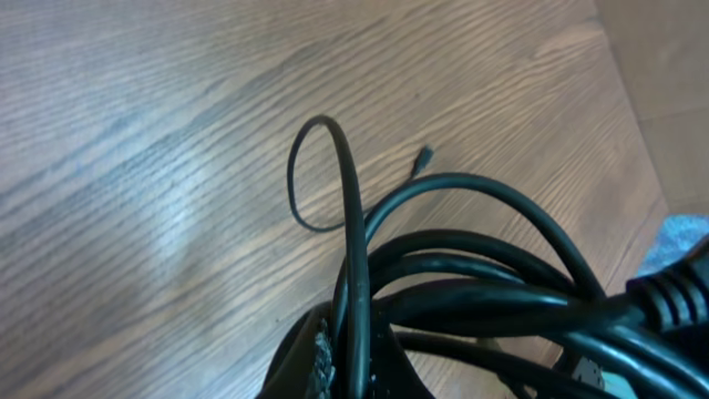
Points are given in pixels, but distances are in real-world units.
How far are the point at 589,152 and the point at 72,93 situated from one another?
662mm

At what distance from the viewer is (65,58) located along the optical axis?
0.766ft

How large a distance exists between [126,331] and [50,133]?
0.14 metres

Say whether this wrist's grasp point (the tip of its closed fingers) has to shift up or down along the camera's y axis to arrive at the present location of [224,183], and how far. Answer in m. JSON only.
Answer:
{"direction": "up", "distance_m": 0.047}

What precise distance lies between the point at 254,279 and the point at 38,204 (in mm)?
145

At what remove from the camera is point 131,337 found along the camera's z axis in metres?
0.24

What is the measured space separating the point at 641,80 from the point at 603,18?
0.438ft

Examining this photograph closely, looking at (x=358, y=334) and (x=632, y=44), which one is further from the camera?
(x=632, y=44)

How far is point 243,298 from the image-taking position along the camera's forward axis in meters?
0.28

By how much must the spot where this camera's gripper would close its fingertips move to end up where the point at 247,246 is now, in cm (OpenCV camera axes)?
(-8.4, 0.3, 18.7)

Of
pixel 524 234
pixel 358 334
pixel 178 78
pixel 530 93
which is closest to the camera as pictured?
pixel 358 334

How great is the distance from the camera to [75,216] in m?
0.23

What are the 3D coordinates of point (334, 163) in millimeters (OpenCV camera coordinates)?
(-20, -33, 330)

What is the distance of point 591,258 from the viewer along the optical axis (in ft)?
1.80

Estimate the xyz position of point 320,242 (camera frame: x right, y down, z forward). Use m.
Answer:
(-0.031, 0.037, 0.315)

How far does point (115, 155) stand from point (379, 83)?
0.792ft

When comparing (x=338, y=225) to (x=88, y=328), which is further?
(x=338, y=225)

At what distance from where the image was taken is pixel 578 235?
21.10 inches

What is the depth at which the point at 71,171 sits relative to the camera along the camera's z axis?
22.9cm

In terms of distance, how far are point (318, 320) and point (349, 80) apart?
11.89 inches

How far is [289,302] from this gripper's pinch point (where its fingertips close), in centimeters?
21.3

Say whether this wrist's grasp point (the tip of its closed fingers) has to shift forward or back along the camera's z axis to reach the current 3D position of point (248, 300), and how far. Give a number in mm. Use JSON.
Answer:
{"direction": "forward", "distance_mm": 183}

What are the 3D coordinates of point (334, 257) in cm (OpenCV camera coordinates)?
(-1.9, 5.1, 32.1)

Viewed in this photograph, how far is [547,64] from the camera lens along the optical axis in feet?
1.77

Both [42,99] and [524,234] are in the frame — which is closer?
[42,99]

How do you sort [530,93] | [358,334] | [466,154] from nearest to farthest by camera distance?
1. [358,334]
2. [466,154]
3. [530,93]

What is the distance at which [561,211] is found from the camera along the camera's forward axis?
51.7 cm
